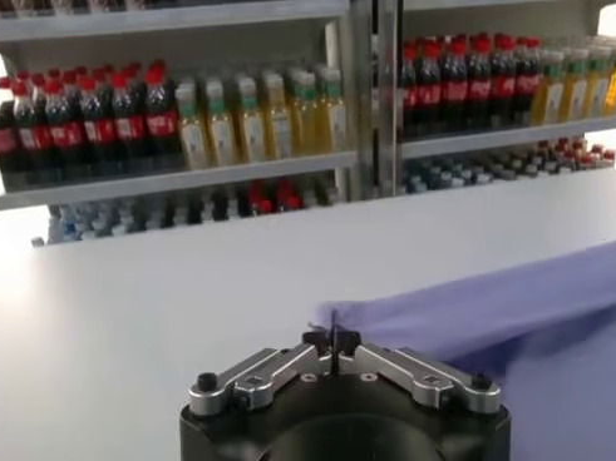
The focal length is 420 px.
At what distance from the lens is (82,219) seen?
1.173m

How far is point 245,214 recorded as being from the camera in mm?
1143

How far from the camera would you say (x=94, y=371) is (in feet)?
1.023

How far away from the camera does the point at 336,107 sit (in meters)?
1.041

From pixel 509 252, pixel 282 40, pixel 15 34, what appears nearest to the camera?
pixel 509 252

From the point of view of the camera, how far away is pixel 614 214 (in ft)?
1.608

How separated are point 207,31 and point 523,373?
1.262m

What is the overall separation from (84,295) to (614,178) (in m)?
0.695

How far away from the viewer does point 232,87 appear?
40.41 inches

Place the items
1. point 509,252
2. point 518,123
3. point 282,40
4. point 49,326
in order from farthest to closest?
1. point 282,40
2. point 518,123
3. point 509,252
4. point 49,326

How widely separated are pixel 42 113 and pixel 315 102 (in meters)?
0.631

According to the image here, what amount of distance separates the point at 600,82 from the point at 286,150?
0.900m

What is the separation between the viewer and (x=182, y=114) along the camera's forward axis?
38.76 inches

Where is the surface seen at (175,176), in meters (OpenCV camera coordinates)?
(-0.322, -0.132, 1.002)

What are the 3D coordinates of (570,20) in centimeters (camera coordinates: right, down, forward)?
(91.6, -73.3, 145.2)

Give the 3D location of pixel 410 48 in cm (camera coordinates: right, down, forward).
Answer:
(25.9, -45.9, 104.7)

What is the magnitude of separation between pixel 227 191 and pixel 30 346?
3.126 feet

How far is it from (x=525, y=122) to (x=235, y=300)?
1109mm

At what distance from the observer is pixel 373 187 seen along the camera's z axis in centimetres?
102.6

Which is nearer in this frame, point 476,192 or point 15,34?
point 476,192

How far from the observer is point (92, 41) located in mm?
1186

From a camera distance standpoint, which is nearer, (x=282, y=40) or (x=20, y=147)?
(x=20, y=147)

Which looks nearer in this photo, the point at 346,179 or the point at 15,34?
the point at 15,34
